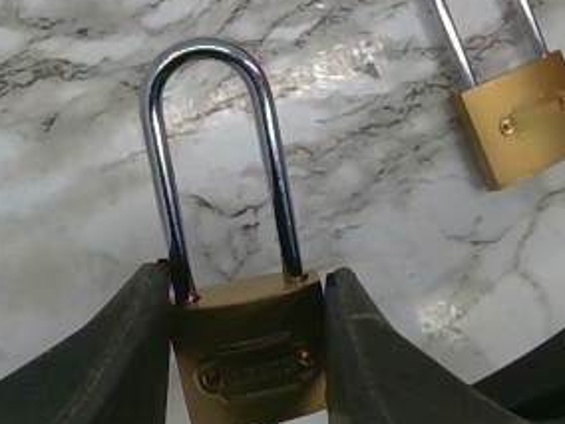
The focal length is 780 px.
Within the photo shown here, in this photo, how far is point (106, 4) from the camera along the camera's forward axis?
291 mm

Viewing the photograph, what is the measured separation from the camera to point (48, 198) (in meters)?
0.282

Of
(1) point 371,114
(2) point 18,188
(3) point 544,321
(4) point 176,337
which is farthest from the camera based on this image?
(3) point 544,321

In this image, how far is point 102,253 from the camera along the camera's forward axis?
28.8 cm

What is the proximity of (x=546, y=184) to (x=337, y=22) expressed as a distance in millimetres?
121

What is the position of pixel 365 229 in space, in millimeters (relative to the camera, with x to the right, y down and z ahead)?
(34, 7, 323)

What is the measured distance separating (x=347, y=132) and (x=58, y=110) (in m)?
0.115

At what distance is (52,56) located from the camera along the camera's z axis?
0.284 metres

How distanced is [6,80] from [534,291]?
0.781 ft

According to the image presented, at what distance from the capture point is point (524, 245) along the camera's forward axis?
13.70 inches

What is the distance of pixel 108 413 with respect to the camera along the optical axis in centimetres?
8.1

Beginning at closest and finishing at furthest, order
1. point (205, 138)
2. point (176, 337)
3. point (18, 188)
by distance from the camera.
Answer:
point (176, 337), point (18, 188), point (205, 138)

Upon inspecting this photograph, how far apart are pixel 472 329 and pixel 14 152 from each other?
0.201 metres

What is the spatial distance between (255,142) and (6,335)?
117mm

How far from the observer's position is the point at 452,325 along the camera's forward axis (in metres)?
0.335

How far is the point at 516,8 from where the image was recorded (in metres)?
0.349

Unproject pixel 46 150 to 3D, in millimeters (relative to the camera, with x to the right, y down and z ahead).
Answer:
(-86, -22, 282)

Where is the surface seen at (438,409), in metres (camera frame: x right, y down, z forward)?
(0.016, 0.020, 0.081)

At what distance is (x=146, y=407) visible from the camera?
0.097 metres

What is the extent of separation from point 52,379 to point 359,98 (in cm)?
24.9

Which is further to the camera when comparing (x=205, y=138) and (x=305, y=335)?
(x=205, y=138)

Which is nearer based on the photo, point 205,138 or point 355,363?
point 355,363
